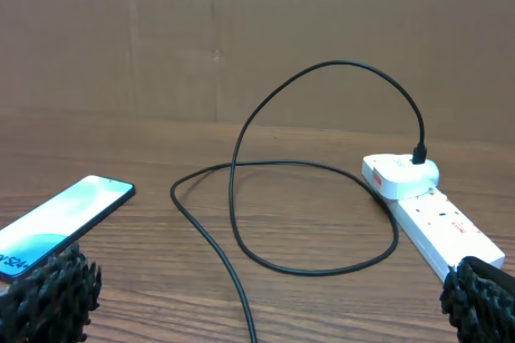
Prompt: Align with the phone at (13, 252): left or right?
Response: left

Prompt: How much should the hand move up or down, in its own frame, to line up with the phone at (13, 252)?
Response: down: 16.3 centimetres

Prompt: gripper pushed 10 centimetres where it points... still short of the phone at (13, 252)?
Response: yes

